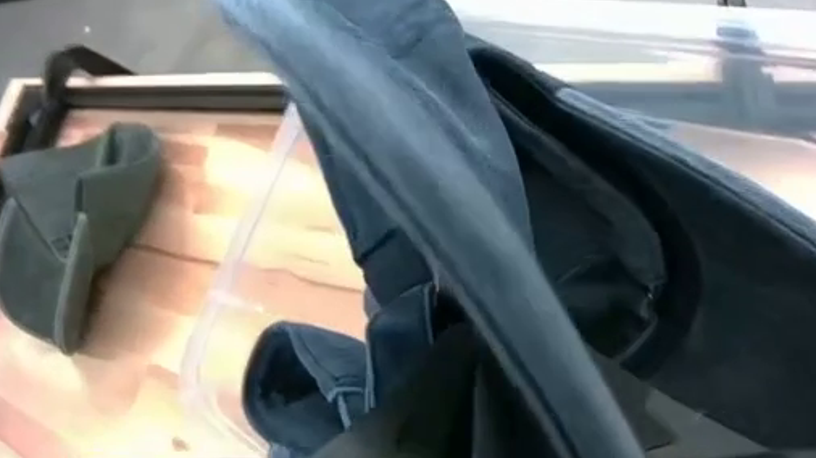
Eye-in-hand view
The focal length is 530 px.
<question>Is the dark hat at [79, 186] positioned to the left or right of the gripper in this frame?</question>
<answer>left</answer>
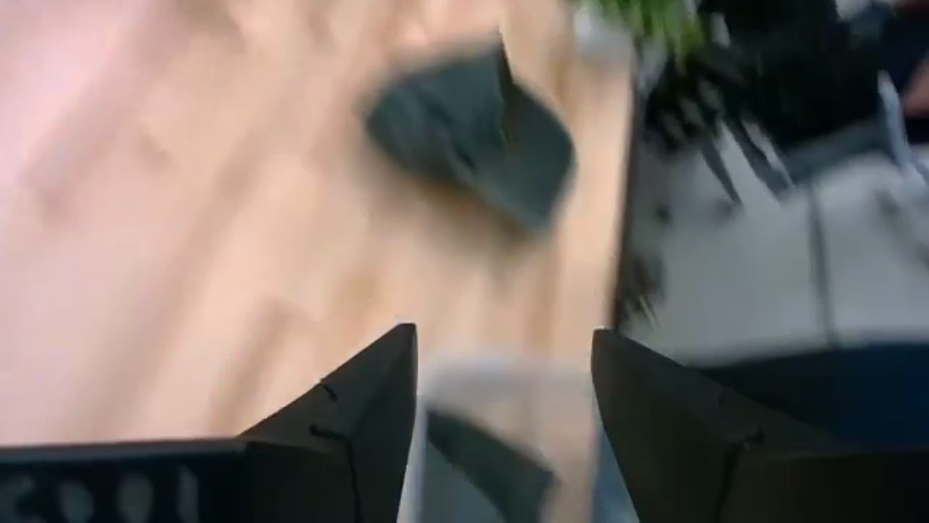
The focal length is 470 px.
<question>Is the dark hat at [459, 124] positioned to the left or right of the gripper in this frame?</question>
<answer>left</answer>
